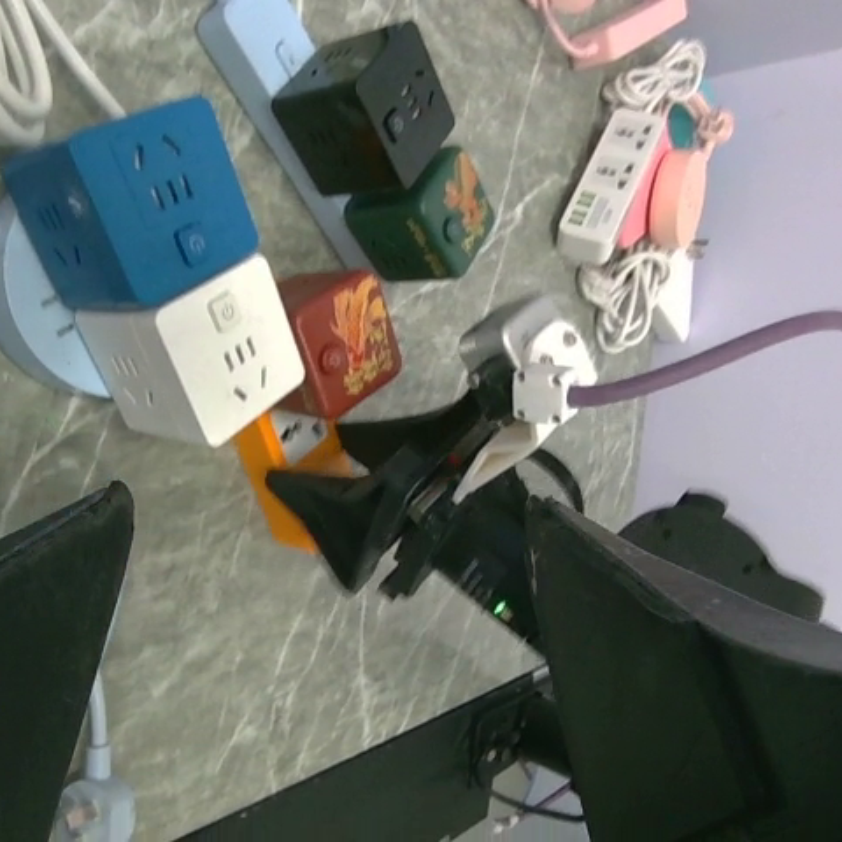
Should a rope on the plug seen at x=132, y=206 be pulled rightwards to centre it in the frame?
Yes
Which side of the plug is the dark green cube seen at x=420, y=232 on, right or left?
Right
First claim: the plug is nearer the camera than the dark green cube seen at x=420, y=232. Second claim: the dark green cube seen at x=420, y=232 is nearer the camera than the plug. Which is true, the first claim or the second claim?
The first claim
